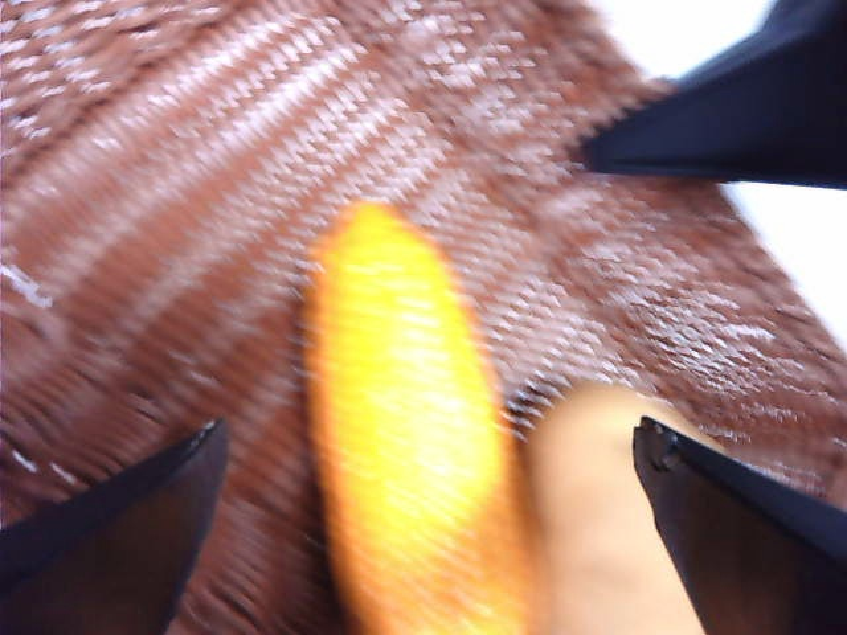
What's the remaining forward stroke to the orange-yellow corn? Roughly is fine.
4 cm
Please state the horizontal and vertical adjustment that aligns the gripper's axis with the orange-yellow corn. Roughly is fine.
left 1 cm / down 3 cm
